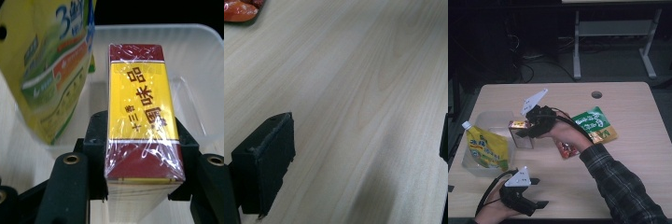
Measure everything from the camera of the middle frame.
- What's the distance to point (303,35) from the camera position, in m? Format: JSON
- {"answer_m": 0.187}
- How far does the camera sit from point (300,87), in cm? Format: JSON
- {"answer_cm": 15.9}
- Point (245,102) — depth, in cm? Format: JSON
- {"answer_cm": 14.9}
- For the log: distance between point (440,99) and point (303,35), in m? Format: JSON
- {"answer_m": 0.133}
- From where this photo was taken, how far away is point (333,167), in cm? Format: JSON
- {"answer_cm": 13.1}
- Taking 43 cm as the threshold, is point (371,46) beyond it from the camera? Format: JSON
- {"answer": false}
